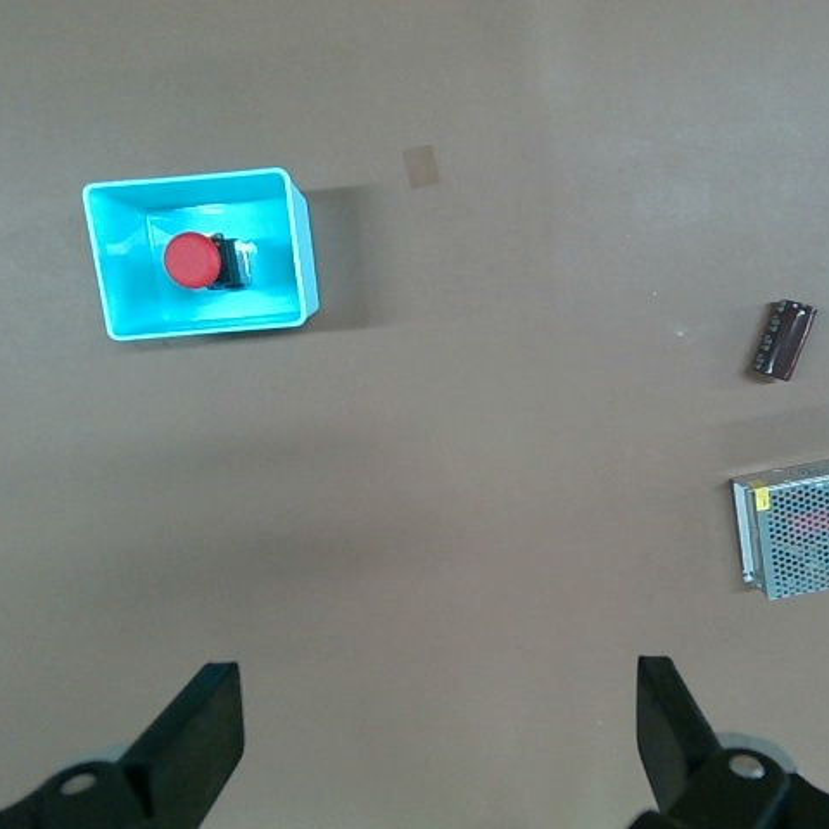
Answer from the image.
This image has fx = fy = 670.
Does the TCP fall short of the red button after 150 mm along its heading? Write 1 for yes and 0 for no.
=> 1
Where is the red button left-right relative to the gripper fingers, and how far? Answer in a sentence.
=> With respect to the gripper tips, the lateral displacement of the red button is 192 mm to the left.
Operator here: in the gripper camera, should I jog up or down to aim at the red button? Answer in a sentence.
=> Judging by the wrist camera, the tool tip reaches alignment with the red button by moving up.
